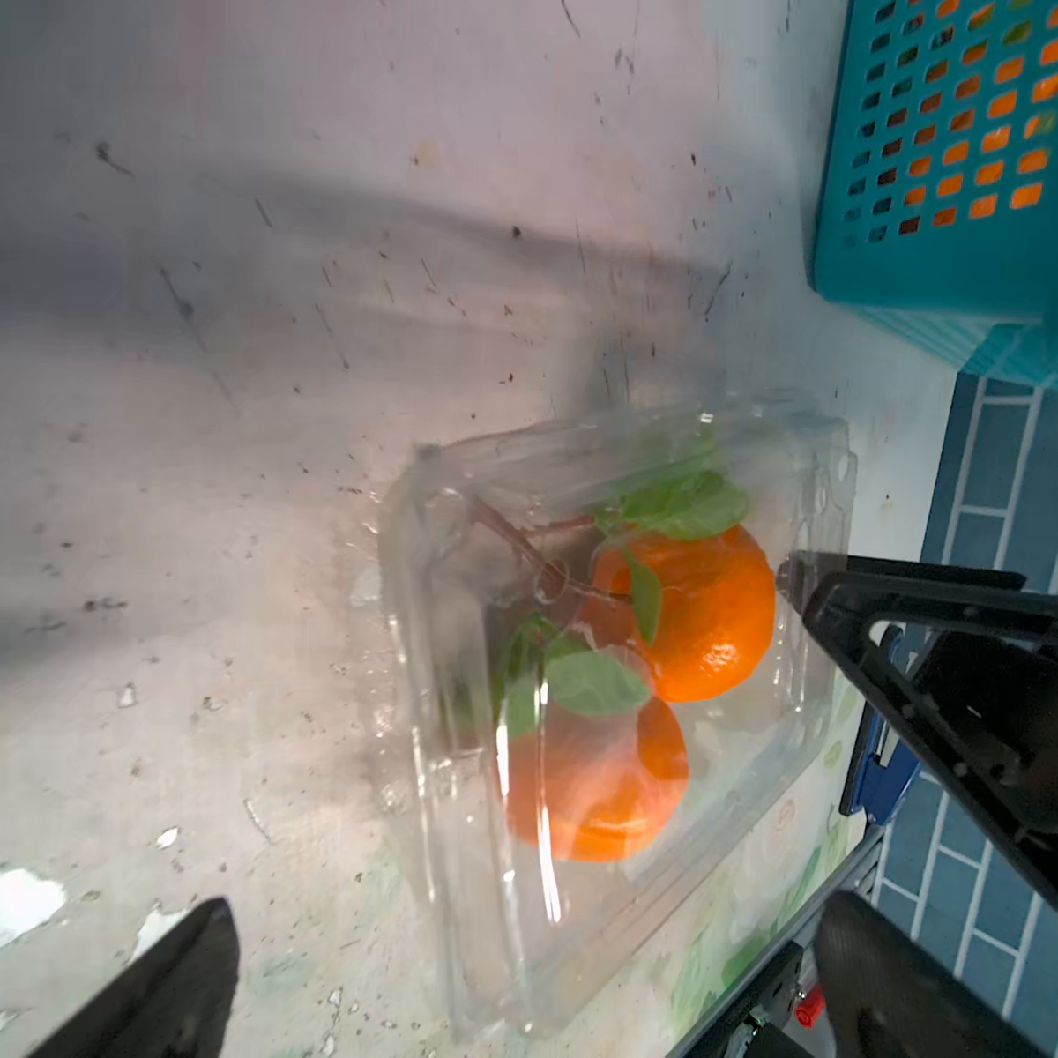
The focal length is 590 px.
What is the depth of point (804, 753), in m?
0.428
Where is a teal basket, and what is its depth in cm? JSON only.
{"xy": [1019, 115], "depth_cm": 21.7}
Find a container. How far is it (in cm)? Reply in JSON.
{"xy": [543, 534], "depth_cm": 20.2}
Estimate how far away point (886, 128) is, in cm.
25.8
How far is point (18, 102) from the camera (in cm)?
10.4
